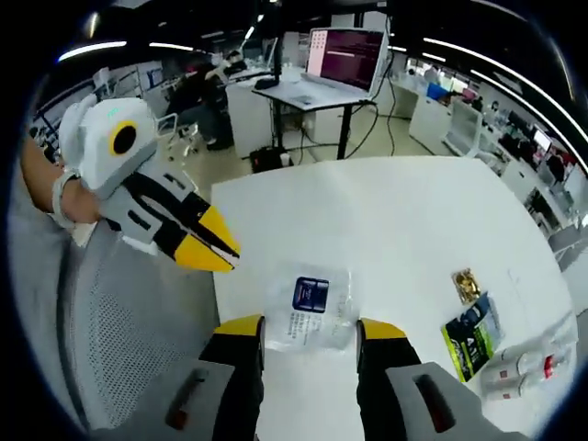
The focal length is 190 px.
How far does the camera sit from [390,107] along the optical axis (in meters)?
2.760

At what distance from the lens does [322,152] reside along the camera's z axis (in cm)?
187.5

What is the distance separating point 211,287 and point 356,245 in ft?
0.750

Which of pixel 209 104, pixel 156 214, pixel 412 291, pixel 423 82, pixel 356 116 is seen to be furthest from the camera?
pixel 356 116

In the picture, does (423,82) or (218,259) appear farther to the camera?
(423,82)

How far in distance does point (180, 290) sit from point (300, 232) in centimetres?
21.2

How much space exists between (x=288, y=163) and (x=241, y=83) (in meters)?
0.843

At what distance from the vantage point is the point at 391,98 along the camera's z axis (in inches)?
102.94

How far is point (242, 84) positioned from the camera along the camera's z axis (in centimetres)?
117.9

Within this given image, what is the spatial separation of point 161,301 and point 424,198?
54.9 cm

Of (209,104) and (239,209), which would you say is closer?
(239,209)

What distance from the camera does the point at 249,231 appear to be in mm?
309

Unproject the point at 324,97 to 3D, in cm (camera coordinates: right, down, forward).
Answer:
(4.8, -36.1, 43.9)

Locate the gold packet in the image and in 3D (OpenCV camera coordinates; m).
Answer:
(465, 284), at (0.285, 0.097, 0.254)

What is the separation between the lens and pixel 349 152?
1.926 metres

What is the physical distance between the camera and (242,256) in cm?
27.8

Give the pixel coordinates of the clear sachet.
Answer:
(310, 308)

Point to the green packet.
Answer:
(472, 335)

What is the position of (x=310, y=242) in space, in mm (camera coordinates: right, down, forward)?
(5, 18, 302)

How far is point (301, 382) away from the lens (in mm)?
176
